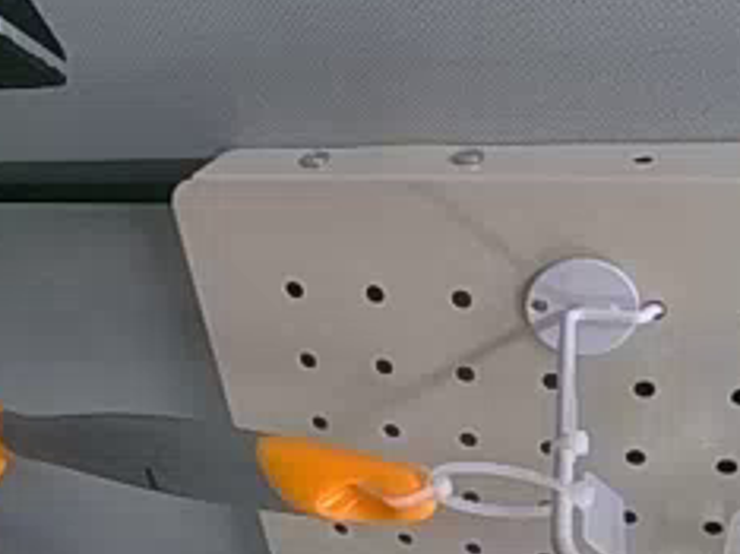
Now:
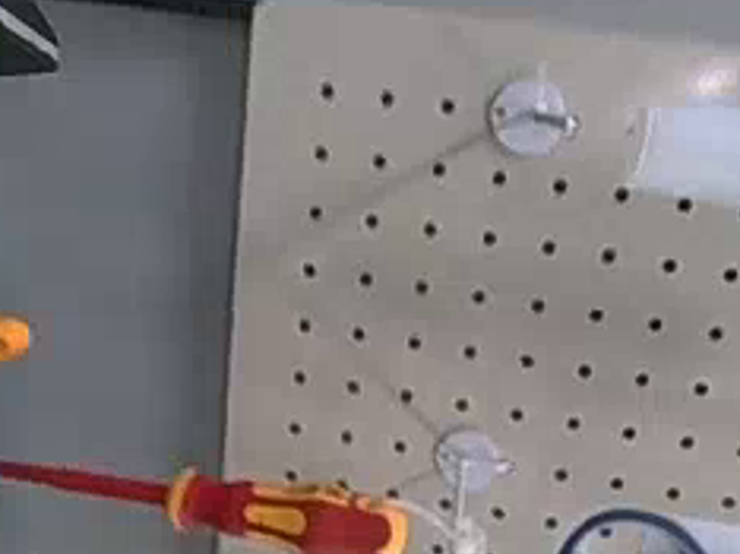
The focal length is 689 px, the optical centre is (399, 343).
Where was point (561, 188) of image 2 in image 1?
[645, 391]
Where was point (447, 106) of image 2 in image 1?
[461, 297]
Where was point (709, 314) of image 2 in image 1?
out of view
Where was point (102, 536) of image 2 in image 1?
out of view
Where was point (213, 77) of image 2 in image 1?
[167, 245]
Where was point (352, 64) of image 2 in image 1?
[321, 261]
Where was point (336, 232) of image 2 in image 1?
[352, 442]
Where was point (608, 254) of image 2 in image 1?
[725, 463]
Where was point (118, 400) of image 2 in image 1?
[184, 546]
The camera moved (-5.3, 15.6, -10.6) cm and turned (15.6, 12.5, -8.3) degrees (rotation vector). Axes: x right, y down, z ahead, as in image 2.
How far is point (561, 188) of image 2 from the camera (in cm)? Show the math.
In image 1: (645, 391)
Lens distortion: small
Corrected for the turn = (645, 391) rotated by (-15.6, -12.5, 8.3) degrees = (472, 606)
Parallax in y = 606 − 188 = 418 px
Pixels from centre = 606 − 343 = 263 px
Depth = (focal length × move down − pixels from centre × move ahead) / parallax = (689 × 15.6 − 263 × (-10.6)) / 418 = (10748.4 − (-2787.8)) / 418 = 13536.2 / 418 = 32.4 cm
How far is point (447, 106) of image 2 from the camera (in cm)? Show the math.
In image 1: (461, 297)
Lens distortion: small
Corrected for the turn = (461, 297) rotated by (-15.6, -12.5, 8.3) degrees = (302, 486)
Parallax in y = 486 − 106 = 380 px
Pixels from centre = 486 − 343 = 143 px
Depth = (focal length × move down − pixels from centre × move ahead) / parallax = (689 × 15.6 − 143 × (-10.6)) / 380 = (10748.4 − (-1515.8)) / 380 = 12264.2 / 380 = 32.3 cm
